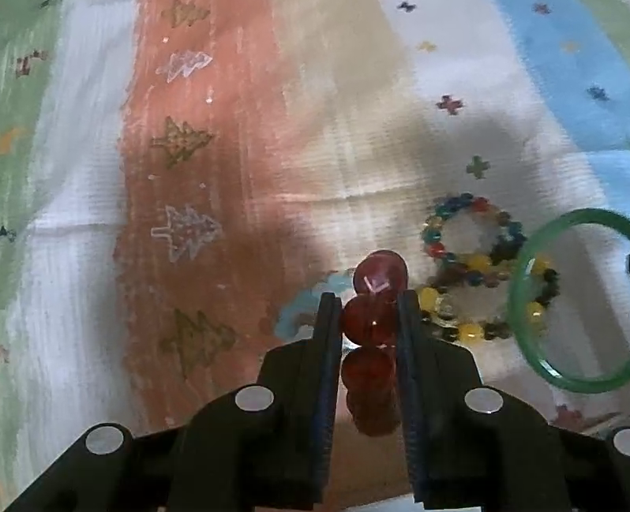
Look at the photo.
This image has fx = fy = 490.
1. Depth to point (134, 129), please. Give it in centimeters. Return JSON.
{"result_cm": 30.7}
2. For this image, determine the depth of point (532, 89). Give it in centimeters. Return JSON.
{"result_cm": 33.8}
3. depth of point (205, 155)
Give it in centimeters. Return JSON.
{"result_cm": 30.3}
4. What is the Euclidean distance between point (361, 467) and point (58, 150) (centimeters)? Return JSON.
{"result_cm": 27.7}
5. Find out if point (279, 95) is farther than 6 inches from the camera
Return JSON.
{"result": true}
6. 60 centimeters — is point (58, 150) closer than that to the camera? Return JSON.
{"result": true}
